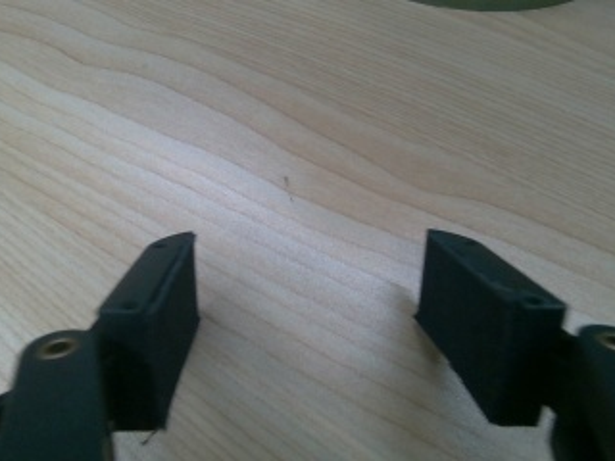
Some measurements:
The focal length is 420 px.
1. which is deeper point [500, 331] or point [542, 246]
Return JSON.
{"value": "point [542, 246]"}
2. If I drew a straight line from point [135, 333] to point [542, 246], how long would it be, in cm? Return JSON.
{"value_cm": 11.2}
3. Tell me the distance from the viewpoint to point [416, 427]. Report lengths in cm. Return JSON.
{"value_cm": 9.7}
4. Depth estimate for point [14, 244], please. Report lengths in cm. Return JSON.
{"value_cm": 11.2}
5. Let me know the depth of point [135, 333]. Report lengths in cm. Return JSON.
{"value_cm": 6.1}
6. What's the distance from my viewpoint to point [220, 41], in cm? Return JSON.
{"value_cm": 16.2}
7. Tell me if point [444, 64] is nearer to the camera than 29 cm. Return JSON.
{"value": true}
